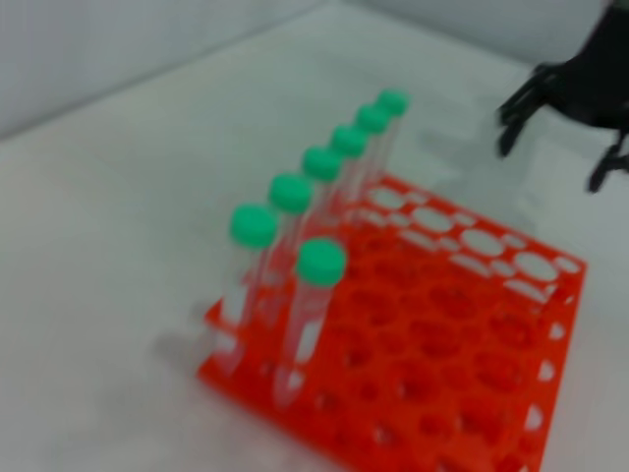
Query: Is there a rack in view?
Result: Yes
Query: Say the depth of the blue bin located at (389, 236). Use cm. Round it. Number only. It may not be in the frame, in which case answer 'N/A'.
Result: N/A
